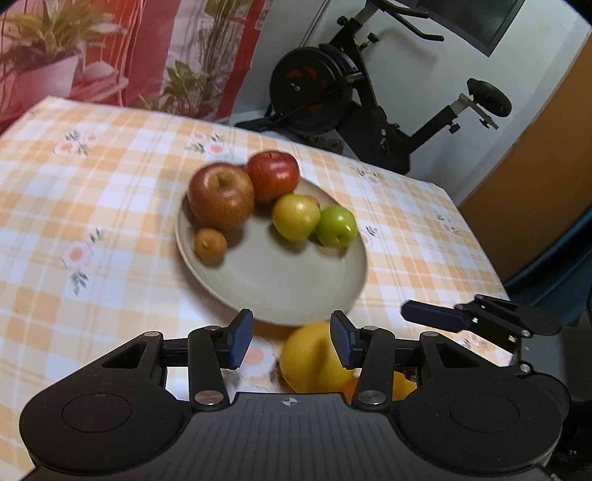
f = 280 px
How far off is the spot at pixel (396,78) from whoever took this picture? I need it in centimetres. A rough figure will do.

116 centimetres.

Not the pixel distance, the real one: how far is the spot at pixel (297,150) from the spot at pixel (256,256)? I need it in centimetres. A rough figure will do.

24 centimetres.

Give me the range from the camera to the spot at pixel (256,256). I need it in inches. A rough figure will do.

10 inches.

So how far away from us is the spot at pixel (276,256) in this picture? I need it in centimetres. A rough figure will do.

27 centimetres.

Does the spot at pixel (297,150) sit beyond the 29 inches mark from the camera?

Nope.

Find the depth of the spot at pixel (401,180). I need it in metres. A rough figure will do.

0.52 metres.

